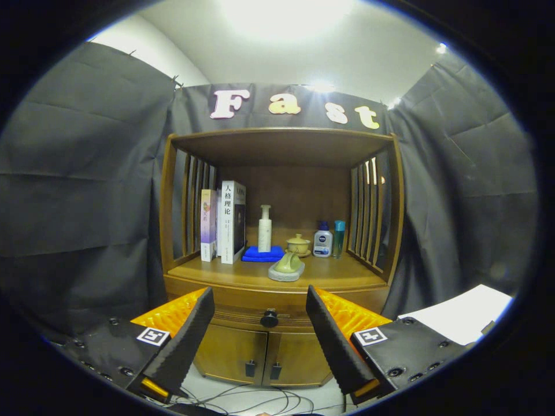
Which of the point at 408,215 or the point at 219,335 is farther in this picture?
the point at 408,215

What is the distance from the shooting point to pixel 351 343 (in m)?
0.061

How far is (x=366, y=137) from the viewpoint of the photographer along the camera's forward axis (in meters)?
0.379

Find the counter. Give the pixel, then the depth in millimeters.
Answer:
[340, 276], 420 millimeters

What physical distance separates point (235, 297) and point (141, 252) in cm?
71.0

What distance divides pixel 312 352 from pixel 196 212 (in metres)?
0.579

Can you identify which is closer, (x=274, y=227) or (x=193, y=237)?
(x=193, y=237)

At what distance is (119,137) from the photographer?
2.161 ft

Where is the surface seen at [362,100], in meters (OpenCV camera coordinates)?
(0.791, -1.117, 1.320)

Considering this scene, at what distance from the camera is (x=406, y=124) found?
113.9 centimetres

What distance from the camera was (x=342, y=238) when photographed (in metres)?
0.587

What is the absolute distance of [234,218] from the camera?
20.76 inches

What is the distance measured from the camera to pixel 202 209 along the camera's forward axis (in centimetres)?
50.9

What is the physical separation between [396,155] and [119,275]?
3.870 ft

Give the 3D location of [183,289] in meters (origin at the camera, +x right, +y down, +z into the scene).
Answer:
(-0.214, 0.215, 0.358)

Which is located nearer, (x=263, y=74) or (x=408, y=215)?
(x=408, y=215)

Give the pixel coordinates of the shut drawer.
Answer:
[259,316]

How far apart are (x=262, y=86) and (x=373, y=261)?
1.624m

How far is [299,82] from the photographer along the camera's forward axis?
58.23 inches
